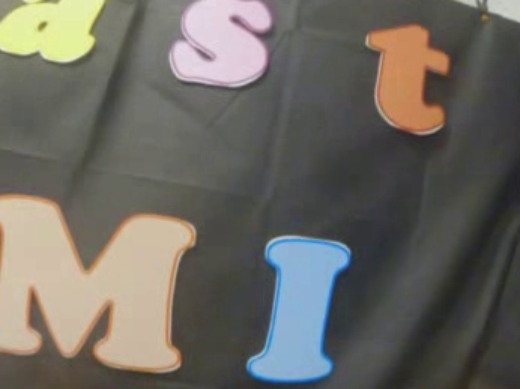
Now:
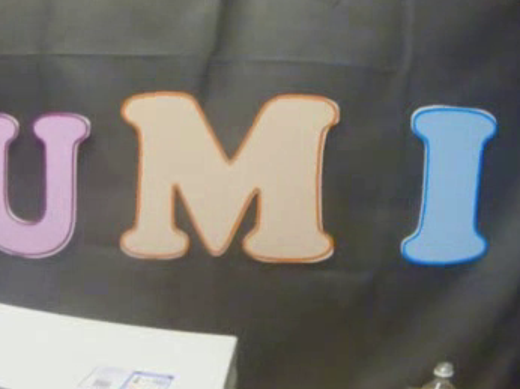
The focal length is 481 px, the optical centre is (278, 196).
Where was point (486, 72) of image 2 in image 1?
[349, 202]
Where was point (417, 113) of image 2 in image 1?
[272, 242]
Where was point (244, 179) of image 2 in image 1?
[98, 290]
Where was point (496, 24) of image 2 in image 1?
[366, 154]
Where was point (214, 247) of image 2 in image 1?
[65, 349]
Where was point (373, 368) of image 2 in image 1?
out of view
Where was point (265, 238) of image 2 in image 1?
[115, 346]
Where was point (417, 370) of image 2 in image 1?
out of view
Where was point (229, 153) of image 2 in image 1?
[85, 264]
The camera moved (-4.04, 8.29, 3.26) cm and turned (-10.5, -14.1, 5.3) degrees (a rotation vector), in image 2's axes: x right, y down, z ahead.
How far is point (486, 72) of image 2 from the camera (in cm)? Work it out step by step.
In image 1: (349, 202)
Lens distortion: too large to triangulate
Estimated depth: about 78.4 cm
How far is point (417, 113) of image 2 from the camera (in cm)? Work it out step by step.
In image 1: (272, 242)
Lens distortion: too large to triangulate
Estimated depth: about 79.0 cm
